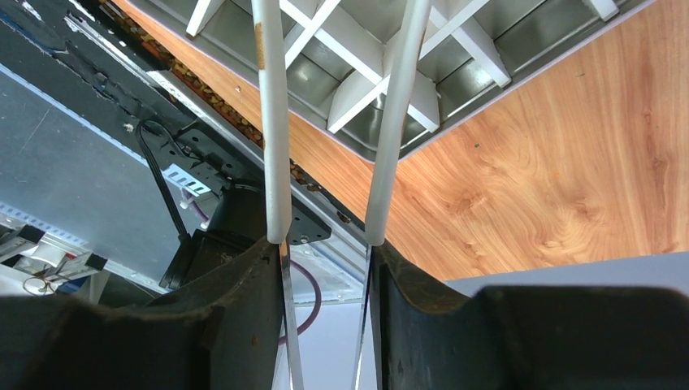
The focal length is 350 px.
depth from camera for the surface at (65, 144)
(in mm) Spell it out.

three hundred sixty-eight millimetres

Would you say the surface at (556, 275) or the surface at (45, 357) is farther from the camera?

the surface at (556, 275)

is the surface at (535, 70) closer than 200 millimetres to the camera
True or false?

true

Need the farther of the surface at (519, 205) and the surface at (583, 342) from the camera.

the surface at (519, 205)

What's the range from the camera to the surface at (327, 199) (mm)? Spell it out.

three hundred ninety-five millimetres

